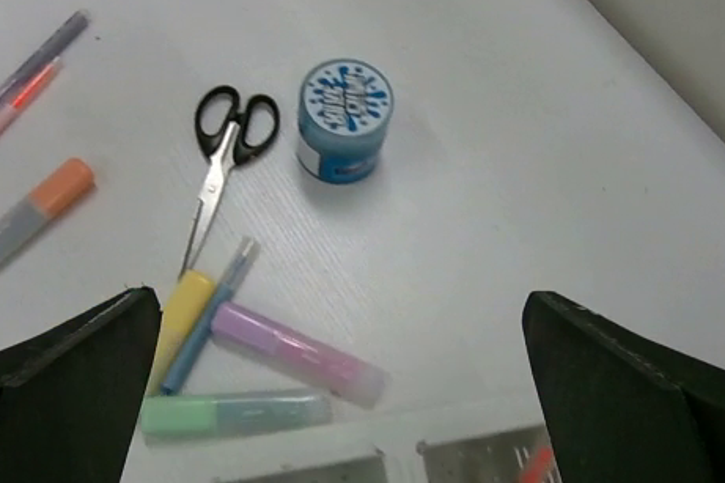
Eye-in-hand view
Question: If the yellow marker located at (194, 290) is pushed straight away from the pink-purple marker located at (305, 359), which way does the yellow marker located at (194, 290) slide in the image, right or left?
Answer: left

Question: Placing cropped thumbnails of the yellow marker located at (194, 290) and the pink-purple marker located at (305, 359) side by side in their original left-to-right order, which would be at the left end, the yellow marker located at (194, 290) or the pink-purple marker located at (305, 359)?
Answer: the yellow marker

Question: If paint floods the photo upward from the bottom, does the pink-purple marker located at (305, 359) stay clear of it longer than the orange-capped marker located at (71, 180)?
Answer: no

